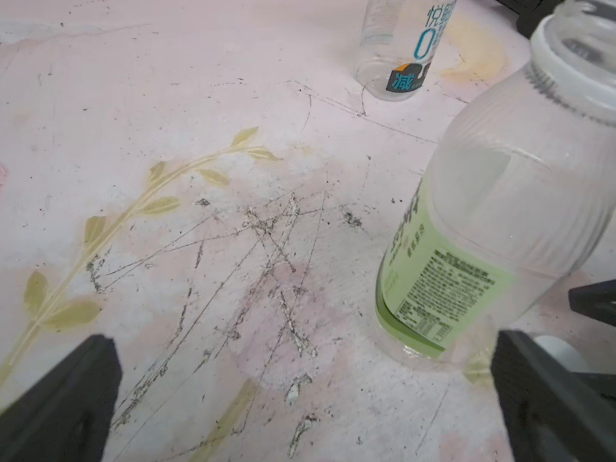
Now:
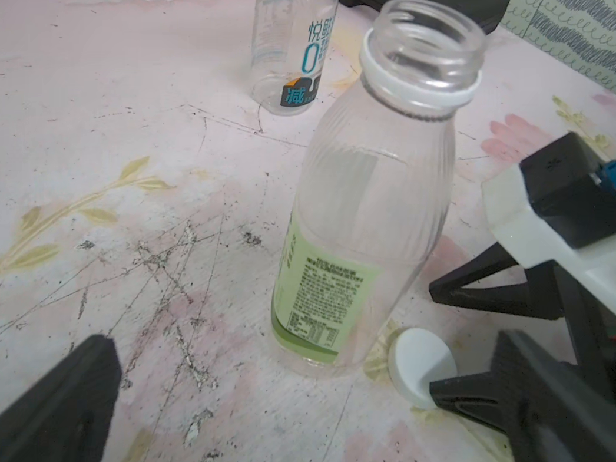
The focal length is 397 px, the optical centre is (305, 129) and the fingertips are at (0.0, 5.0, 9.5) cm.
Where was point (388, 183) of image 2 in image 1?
[545, 187]
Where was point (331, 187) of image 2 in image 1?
[476, 182]
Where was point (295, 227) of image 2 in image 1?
[424, 217]
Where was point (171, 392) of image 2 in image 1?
[274, 351]
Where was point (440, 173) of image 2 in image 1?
[611, 183]
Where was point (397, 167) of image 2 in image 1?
[559, 170]
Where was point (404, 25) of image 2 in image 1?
[590, 17]
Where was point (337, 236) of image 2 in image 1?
[475, 233]
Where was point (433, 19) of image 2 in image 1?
out of view
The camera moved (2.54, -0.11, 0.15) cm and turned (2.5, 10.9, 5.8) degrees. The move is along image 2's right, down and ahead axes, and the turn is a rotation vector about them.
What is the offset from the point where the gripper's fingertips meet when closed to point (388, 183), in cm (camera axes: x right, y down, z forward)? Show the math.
In image 1: (545, 187)
Lens distortion: small
Without the rotation = (545, 187) rotated by (-2.5, -10.9, -5.8) degrees = (458, 180)
Parallax in x = 458 - 388 = 70 px
Pixels from centre = 458 - 305 = 153 px
Depth = (focal length * move right - pixels from centre * move ahead) / parallax = (397 * 2.54 - 153 * 0.15) / 70 = (1008.38 - 22.95) / 70 = 985.43 / 70 = 14.1 cm
Right of the camera = (x - centre x) * depth / focal length = (388 - 305) * 14.1 / 397 = 2.9 cm
Down from the camera = (y - centre y) * depth / focal length = (183 - 129) * 14.1 / 397 = 1.9 cm
Offset = (right, down, depth) - fingertips = (2.9, 1.9, 14.1) - (0.0, 5.0, 9.5) = (2.9, -3.1, 4.6) cm
Between the fingers? no
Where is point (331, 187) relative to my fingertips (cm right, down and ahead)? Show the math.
In image 1: (476, 182)
Lens distortion: small
Without the rotation = (476, 182) rotated by (-2.5, -10.9, -5.8) degrees = (398, 183)
Parallax in x = 398 - 331 = 67 px
Pixels from centre = 398 - 305 = 93 px
Depth = (focal length * move right - pixels from centre * move ahead) / parallax = (397 * 2.54 - 93 * 0.15) / 67 = (1008.38 - 13.95) / 67 = 994.43 / 67 = 14.8 cm
Right of the camera ~ 1.0 cm
Down from the camera ~ 2.0 cm
Offset = (right, down, depth) - fingertips = (1.0, 2.0, 14.8) - (0.0, 5.0, 9.5) = (1.0, -3.0, 5.3) cm
Between the fingers? no
